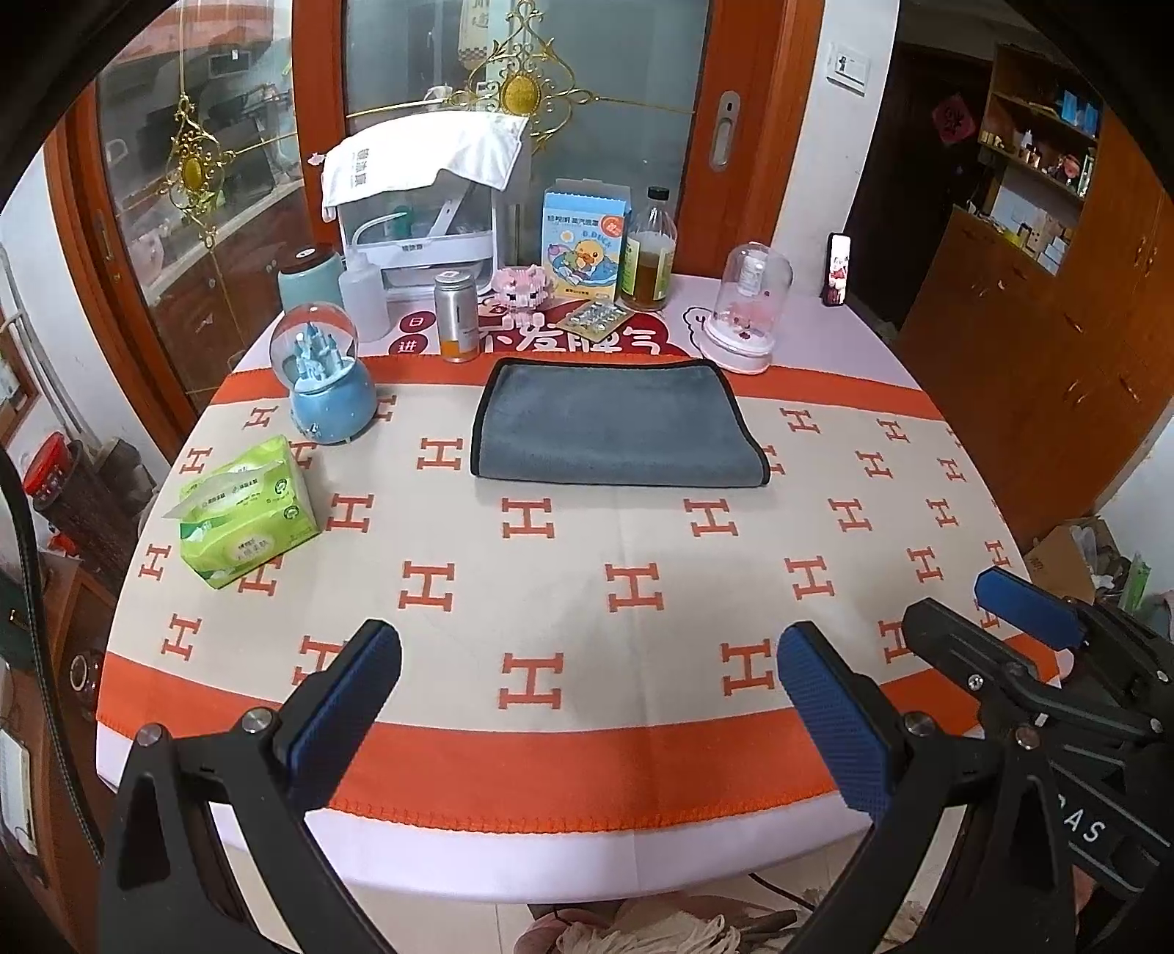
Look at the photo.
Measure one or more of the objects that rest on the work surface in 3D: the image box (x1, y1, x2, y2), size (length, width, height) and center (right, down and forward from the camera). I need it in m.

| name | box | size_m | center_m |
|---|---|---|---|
| gray folded towel | [471, 358, 770, 488] | [0.291, 0.182, 0.030] | [0.032, -0.066, 0.485] |

